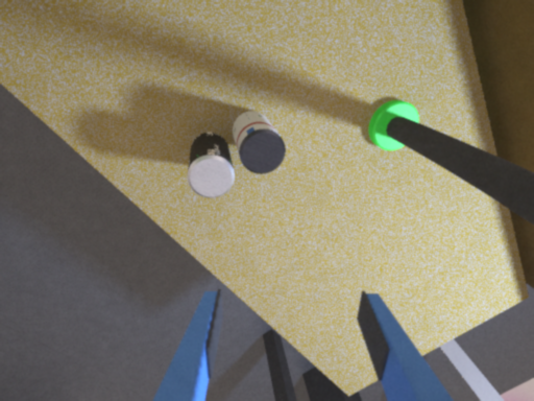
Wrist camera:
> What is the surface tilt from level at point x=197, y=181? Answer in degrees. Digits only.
1
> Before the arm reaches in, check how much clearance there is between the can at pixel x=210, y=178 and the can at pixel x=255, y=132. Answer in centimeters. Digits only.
1.4
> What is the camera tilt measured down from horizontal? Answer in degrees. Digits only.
60
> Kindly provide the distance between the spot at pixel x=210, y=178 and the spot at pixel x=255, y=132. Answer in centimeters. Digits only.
8.9
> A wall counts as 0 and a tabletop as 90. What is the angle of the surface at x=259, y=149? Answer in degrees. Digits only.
90
